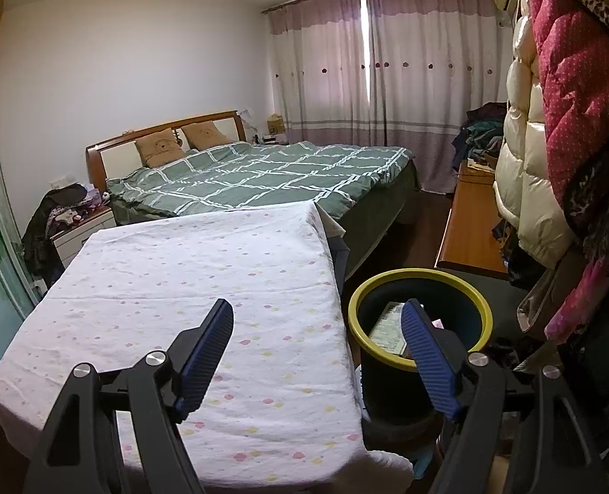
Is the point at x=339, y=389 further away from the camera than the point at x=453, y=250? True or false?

False.

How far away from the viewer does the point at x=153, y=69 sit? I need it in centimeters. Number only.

209.0

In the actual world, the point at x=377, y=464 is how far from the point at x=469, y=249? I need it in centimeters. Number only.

75.7

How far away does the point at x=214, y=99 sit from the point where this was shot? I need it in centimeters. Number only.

283.5

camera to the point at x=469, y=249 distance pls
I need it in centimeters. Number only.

76.5

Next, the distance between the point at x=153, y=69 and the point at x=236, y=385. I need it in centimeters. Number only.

306.8

